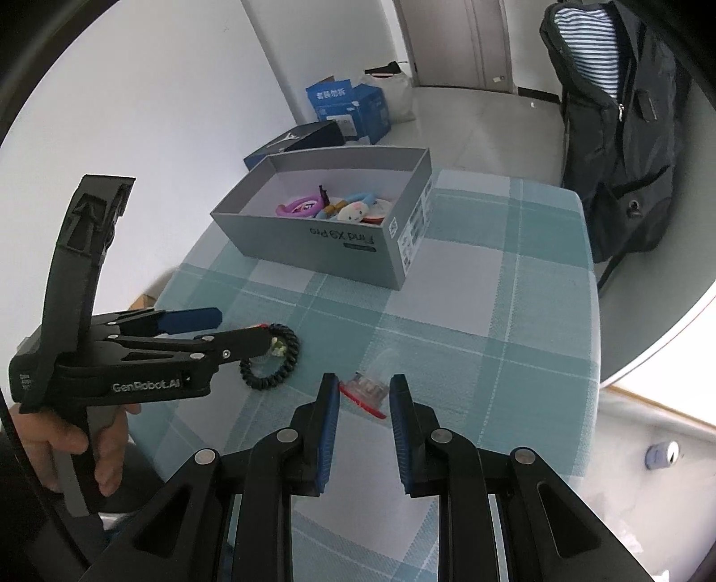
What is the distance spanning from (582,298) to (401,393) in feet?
0.508

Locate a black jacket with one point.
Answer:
[622,134]

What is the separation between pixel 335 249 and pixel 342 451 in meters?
0.130

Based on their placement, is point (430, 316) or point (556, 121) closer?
point (430, 316)

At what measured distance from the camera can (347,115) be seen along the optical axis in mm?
1077

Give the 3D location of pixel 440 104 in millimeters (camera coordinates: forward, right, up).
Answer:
(1408, 498, 1366)

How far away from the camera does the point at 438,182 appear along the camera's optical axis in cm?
25.2

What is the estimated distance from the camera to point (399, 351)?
175 mm

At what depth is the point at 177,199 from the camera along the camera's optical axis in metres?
0.776

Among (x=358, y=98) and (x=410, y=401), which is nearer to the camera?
(x=410, y=401)

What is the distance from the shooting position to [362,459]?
14.5 cm

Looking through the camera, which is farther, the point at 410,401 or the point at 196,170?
the point at 196,170

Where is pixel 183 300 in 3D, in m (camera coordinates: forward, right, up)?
(0.264, -0.206, 0.012)

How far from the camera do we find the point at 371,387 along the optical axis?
0.127 meters

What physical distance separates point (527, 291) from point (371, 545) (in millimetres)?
192

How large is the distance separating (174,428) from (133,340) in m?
0.125

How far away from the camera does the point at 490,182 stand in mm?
235

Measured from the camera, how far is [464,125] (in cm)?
117.8
